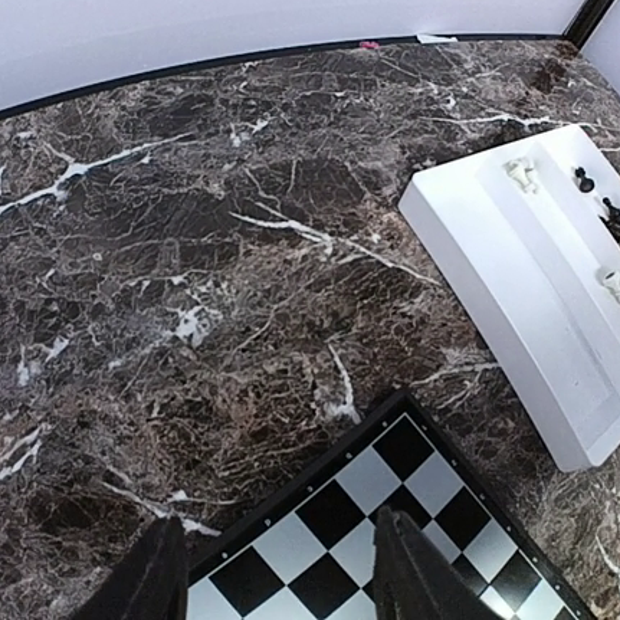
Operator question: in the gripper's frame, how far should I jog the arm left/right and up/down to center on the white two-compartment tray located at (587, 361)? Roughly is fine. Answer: 11 in right and 5 in down
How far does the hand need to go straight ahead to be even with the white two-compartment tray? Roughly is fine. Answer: 9 in
